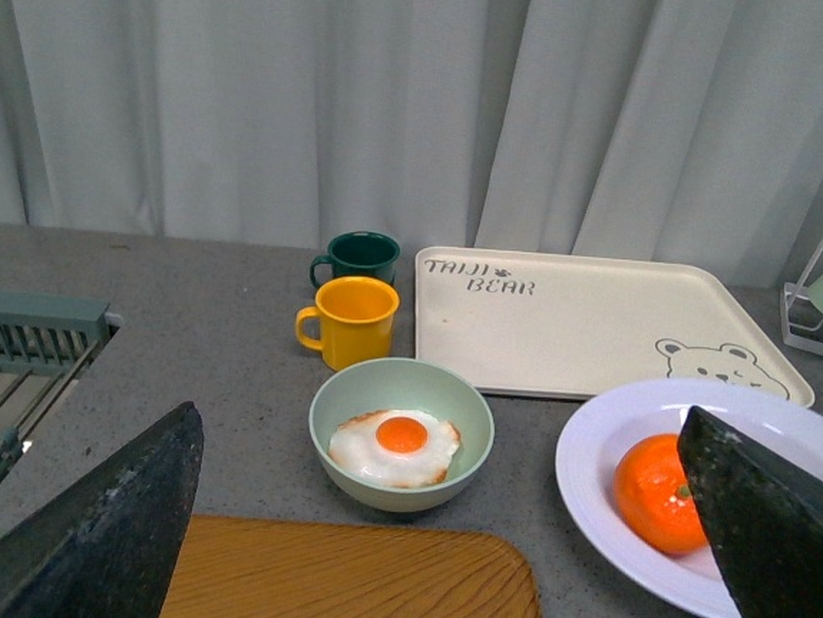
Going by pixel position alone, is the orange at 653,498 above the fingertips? no
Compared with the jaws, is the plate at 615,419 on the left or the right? right
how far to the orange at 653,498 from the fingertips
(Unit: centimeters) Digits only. 34.1
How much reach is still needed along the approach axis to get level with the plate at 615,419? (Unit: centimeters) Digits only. 28.1
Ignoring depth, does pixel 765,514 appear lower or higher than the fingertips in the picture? lower
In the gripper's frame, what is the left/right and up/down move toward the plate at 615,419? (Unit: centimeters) right 17.9, down 23.5
